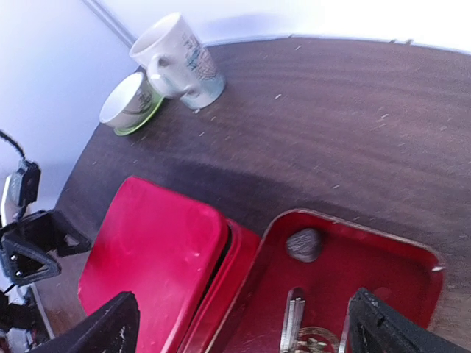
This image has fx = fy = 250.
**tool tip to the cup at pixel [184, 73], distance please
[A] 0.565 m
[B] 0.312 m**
B

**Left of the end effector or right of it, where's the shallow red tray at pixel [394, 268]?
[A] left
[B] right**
B

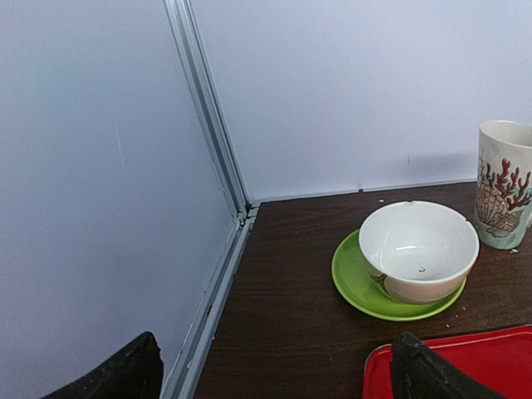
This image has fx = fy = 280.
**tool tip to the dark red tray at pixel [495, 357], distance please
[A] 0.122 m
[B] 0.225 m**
B

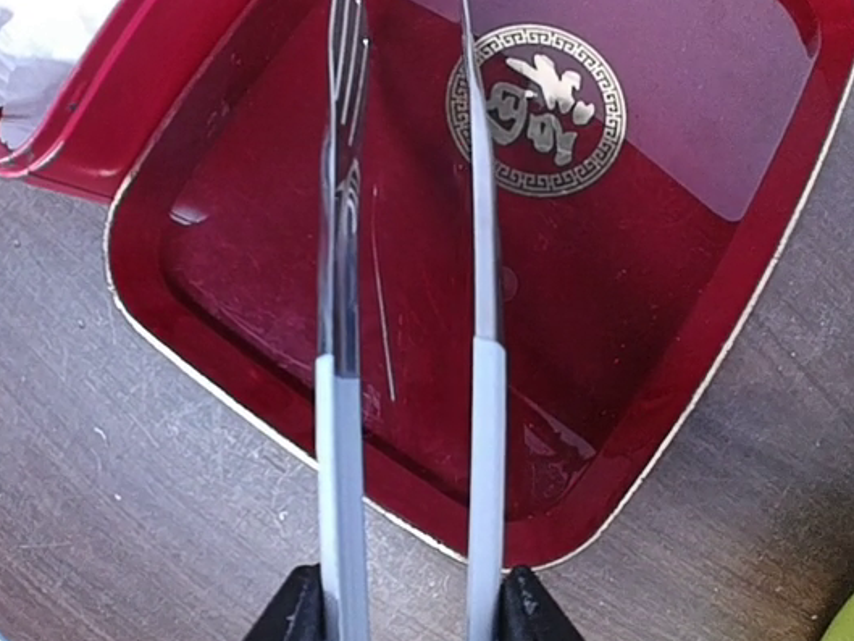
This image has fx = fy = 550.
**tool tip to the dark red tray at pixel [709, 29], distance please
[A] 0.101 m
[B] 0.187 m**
B

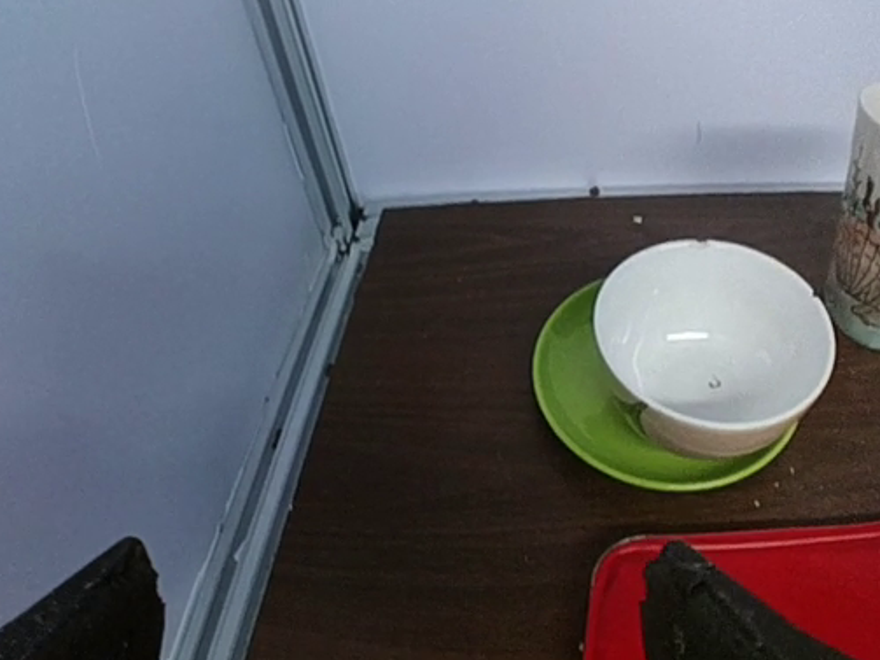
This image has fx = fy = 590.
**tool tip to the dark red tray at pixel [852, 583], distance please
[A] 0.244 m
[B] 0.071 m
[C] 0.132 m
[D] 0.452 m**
A

